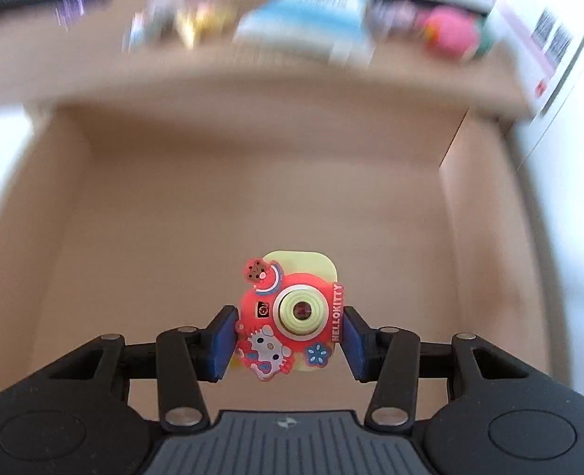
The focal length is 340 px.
What's the z-distance of the pink round toy located at (x=451, y=32) from the camera (meters)? Write "skip" for anything that's not in the picture.
0.226 m

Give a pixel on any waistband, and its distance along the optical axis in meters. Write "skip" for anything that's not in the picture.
skip

